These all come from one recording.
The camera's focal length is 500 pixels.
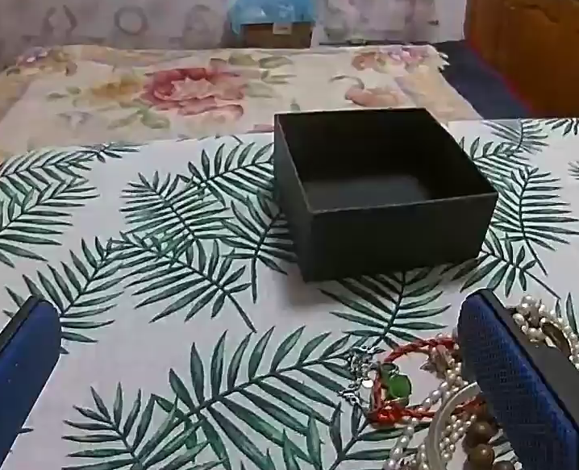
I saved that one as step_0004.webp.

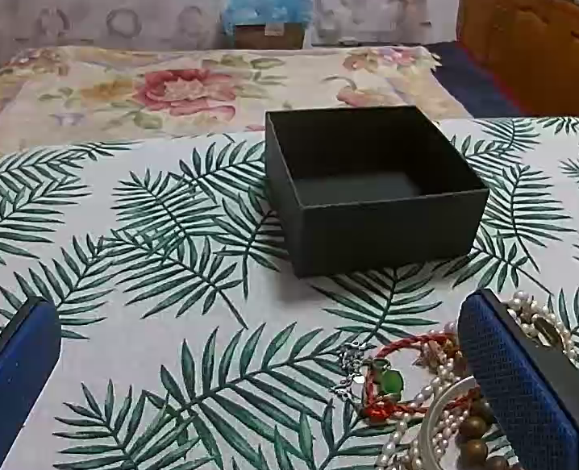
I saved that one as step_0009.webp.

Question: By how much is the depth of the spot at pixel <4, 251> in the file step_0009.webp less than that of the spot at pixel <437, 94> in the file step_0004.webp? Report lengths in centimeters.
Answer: 94.9 cm

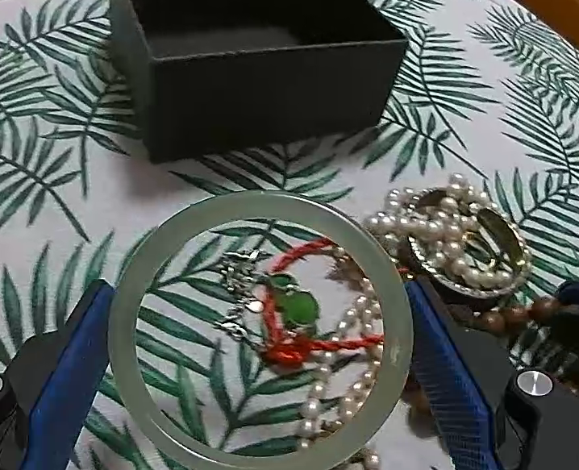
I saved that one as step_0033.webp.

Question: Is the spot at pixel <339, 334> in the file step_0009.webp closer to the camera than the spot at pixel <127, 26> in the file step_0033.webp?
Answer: no

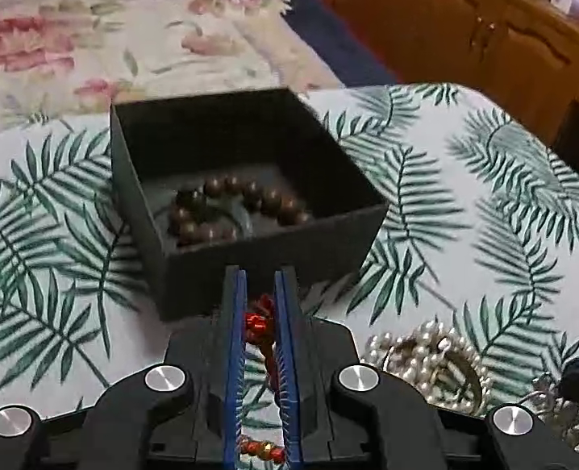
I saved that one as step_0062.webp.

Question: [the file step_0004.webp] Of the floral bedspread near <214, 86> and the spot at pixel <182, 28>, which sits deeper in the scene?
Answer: the spot at pixel <182, 28>

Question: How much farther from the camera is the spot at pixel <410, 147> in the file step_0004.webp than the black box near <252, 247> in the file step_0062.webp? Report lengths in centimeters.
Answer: 16.6 cm

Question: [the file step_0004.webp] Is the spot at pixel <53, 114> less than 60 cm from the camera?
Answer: no

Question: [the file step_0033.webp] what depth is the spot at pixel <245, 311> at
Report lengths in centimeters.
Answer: 18.4 cm

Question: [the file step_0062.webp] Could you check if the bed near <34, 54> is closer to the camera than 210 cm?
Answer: yes

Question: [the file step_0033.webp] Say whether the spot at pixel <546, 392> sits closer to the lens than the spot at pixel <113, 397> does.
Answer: yes

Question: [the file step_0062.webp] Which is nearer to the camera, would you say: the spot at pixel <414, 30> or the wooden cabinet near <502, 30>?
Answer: the wooden cabinet near <502, 30>

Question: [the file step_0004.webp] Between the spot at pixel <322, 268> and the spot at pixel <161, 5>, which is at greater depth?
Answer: the spot at pixel <161, 5>

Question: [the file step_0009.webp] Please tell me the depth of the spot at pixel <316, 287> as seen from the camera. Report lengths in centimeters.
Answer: 31.1 cm

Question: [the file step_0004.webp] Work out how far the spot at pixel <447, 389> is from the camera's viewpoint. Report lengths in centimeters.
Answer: 25.0 cm

